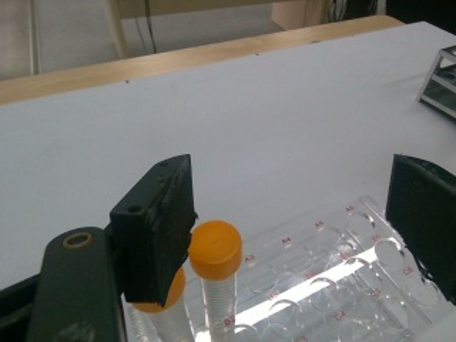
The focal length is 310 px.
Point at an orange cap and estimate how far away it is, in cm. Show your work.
Position in the image: (215, 245)
Endpoints: (215, 221), (215, 280)
Size in the image = 280 − 221 = 59 px
Physical size ≈ 2.1 cm
Distance from the camera = focal length × physical size ÷ size in the image = 310 × 2.1 ÷ 59 = 11.0 cm
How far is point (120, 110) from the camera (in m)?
0.369
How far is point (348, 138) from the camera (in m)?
0.358
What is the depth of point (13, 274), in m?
0.226
